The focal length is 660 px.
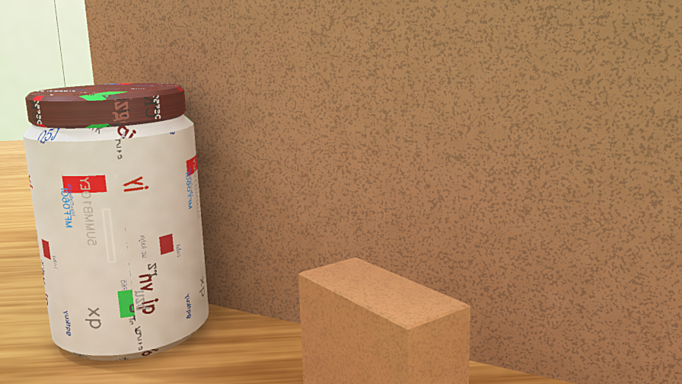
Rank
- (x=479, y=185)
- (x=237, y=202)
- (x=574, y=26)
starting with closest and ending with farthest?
(x=574, y=26)
(x=479, y=185)
(x=237, y=202)

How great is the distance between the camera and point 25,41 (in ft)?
5.430

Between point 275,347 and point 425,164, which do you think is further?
point 275,347

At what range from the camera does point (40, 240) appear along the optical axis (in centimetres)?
33.0

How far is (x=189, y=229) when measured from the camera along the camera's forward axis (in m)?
0.343

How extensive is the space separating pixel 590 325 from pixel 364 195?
12.1 centimetres

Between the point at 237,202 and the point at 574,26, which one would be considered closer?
the point at 574,26

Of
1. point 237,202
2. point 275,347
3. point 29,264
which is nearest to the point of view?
point 275,347

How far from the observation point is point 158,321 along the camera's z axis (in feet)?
1.096

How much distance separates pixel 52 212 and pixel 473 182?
0.199m

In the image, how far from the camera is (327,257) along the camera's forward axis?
13.94 inches

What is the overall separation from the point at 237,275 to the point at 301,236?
54mm

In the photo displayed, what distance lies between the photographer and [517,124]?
0.290 metres

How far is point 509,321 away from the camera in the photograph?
1.024 feet

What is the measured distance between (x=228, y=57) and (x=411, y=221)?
0.432 ft

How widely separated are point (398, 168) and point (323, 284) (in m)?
0.095

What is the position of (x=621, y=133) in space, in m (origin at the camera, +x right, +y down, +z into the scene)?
(0.114, -0.024, 0.270)

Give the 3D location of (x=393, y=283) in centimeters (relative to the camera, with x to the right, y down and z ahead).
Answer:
(2.0, 3.4, 24.5)

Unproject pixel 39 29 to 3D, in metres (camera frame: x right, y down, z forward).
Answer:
(-0.757, -0.408, 1.668)

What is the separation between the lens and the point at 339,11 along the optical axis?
31.9cm

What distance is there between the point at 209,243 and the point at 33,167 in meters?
0.110

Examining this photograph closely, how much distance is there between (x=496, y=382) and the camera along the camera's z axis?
306mm
